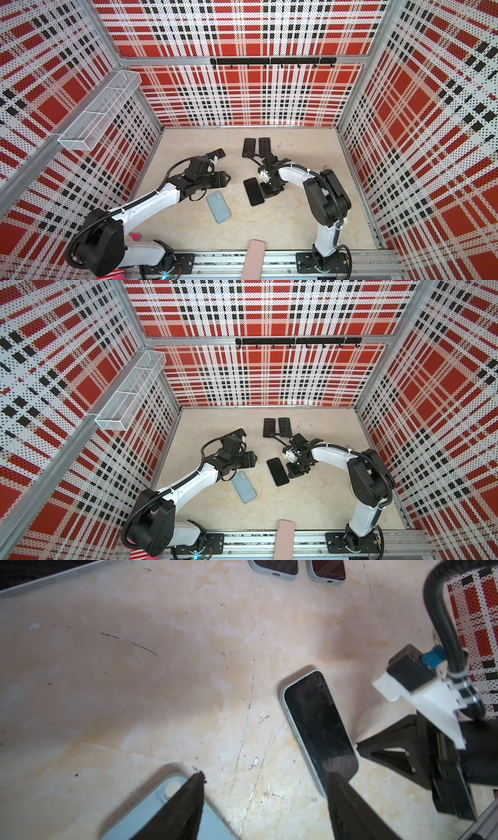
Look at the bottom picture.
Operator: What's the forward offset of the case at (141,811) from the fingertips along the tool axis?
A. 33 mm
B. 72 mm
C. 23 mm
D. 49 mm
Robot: A
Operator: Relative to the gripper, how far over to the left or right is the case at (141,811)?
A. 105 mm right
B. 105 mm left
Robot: B
